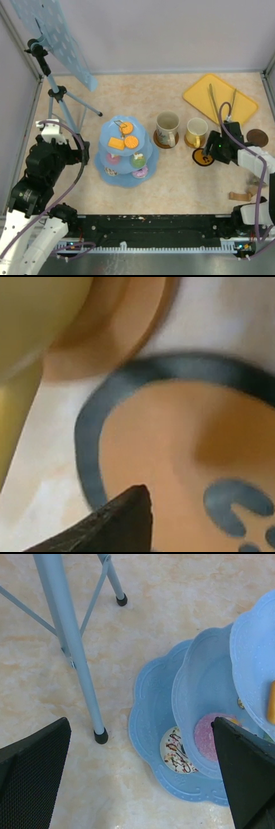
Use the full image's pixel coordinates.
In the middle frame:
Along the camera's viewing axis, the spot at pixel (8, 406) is 5.7 in out.
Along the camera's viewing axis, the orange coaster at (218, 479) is 6.3 in out.
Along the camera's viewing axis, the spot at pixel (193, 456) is 6.3 in out.
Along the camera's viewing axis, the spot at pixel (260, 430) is 5.8 in out.
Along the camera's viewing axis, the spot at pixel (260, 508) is 6.1 in out.
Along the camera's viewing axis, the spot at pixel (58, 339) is 6.5 in out.
